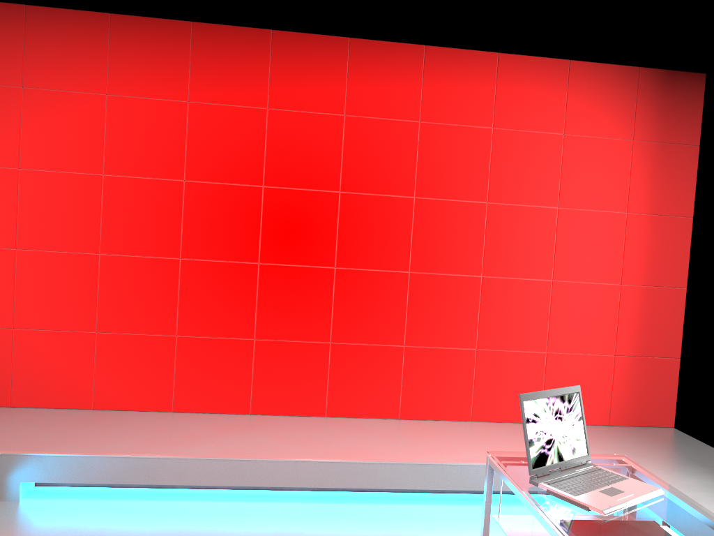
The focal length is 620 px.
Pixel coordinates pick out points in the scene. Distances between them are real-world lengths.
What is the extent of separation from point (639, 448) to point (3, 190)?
4.28m

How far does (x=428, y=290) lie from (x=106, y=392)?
220cm

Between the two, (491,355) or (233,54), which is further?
(491,355)

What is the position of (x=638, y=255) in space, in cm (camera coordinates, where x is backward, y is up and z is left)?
(-432, 9, -196)

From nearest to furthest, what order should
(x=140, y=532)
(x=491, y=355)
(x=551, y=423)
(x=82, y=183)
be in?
(x=551, y=423), (x=140, y=532), (x=82, y=183), (x=491, y=355)

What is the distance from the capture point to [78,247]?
3898mm

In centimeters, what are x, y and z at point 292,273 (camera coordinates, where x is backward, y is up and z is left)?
(-406, -4, 42)

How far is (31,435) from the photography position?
11.3 ft

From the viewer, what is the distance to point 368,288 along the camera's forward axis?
13.5 ft

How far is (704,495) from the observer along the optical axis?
3190 millimetres

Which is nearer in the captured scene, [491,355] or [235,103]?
[235,103]

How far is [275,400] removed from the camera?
4088 millimetres

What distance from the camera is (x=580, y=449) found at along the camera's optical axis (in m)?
2.19

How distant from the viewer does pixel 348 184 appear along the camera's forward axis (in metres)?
4.06

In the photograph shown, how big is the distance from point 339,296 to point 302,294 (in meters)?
0.24

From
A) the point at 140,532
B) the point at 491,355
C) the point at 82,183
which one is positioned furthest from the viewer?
the point at 491,355

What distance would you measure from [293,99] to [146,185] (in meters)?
1.09

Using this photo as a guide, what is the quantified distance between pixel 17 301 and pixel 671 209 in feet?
14.4

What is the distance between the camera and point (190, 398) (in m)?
4.03

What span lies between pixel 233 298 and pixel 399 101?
1687 mm

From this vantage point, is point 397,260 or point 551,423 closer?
point 551,423

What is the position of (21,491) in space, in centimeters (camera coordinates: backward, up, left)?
(-319, -115, 173)

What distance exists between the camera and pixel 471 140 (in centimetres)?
414
